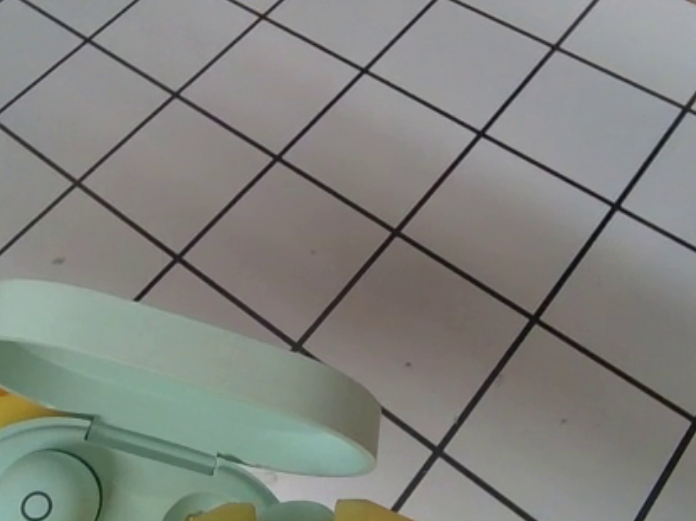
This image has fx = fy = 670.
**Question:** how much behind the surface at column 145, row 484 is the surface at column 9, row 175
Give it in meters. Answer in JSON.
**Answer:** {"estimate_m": 0.356}

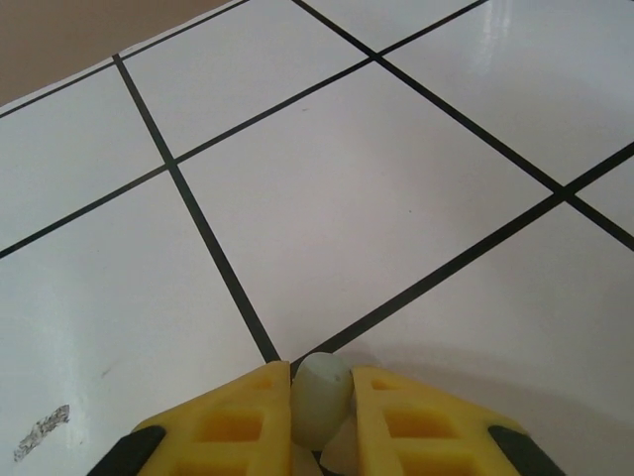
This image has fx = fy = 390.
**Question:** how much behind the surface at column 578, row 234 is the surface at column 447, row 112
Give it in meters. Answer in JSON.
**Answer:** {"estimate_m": 0.036}

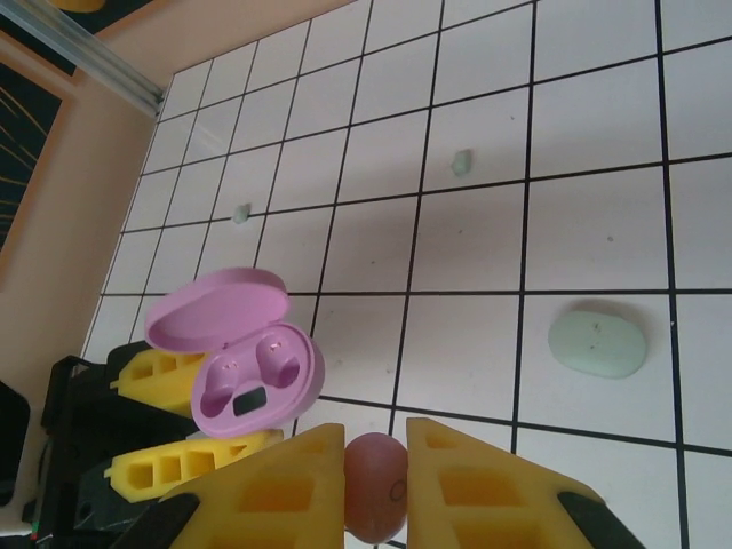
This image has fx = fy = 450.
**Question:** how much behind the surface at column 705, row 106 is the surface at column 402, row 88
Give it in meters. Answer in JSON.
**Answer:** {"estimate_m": 0.161}

